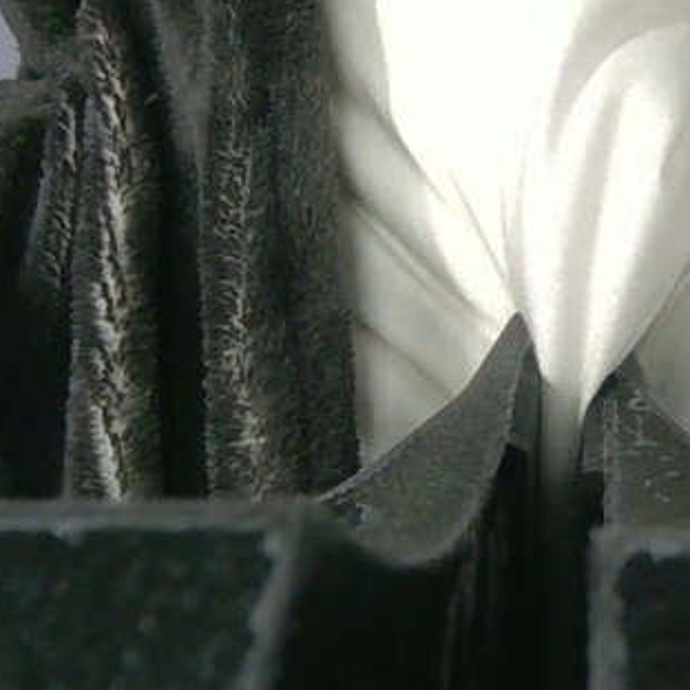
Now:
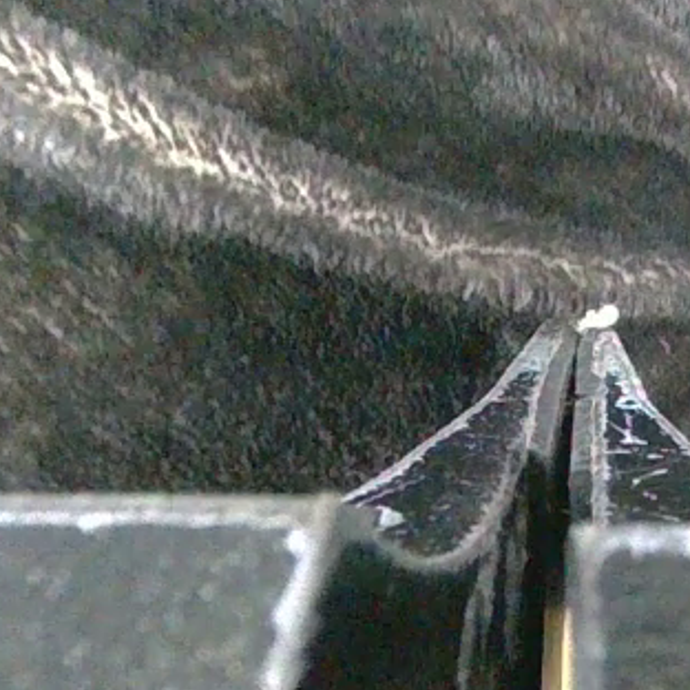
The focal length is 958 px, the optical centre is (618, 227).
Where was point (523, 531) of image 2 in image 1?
on the gripper
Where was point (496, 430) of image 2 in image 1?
on the gripper
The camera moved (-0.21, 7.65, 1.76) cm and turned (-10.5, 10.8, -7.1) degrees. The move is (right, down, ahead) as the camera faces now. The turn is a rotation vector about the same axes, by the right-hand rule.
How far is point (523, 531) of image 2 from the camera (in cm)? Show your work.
In image 1: it moves with the camera, so can't triangulate
Estimated depth ≈ 7.7 cm
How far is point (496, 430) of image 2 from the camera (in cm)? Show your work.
In image 1: it moves with the camera, so can't triangulate
Estimated depth ≈ 9.9 cm
